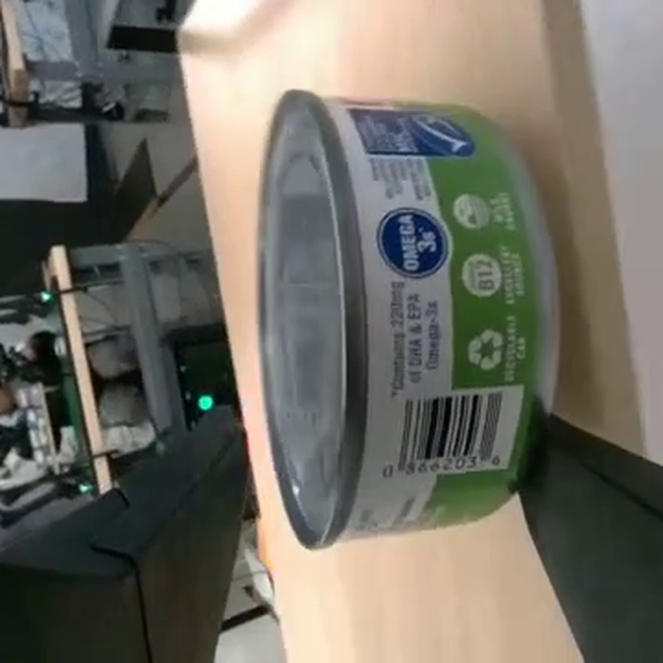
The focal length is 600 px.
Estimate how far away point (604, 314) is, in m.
0.115
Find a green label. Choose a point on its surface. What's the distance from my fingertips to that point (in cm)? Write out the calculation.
Where the fingertips would meet: at (379, 441), depth ≈ 11.0 cm
Green label: at (439, 315), depth ≈ 8.8 cm
Ahead = object depth - fingertip depth = 8.8 - 11.0 = -2.2 cm
Right of the fingertips ≈ 0.7 cm
Down from the fingertips ≈ -2.2 cm
Straight-line distance = √(ahead² + right² + down²) = √((-2.2)² + 0.7² + (-2.2)²) = 3.2 cm
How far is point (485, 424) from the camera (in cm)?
9.3
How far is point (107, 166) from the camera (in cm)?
354.4
